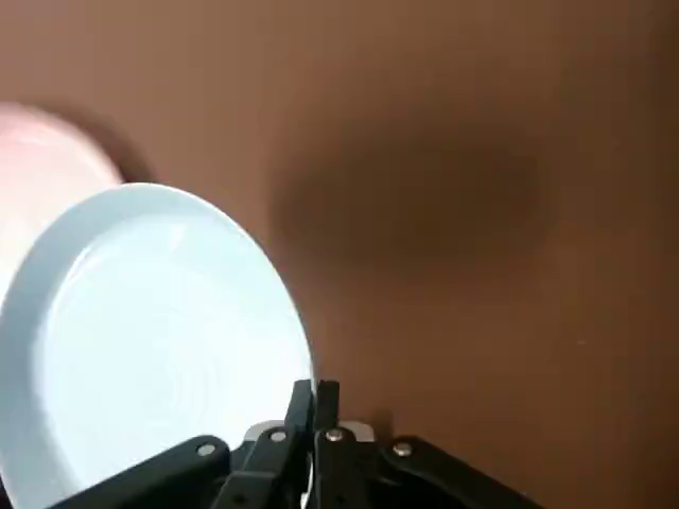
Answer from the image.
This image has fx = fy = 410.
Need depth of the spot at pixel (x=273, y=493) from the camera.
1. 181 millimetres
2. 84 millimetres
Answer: 2.
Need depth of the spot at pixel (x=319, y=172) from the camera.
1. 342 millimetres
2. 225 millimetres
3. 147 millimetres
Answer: 1.
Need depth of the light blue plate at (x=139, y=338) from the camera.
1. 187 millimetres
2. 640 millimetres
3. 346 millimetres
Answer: 1.
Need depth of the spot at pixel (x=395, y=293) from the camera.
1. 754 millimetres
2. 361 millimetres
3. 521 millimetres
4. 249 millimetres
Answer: 2.
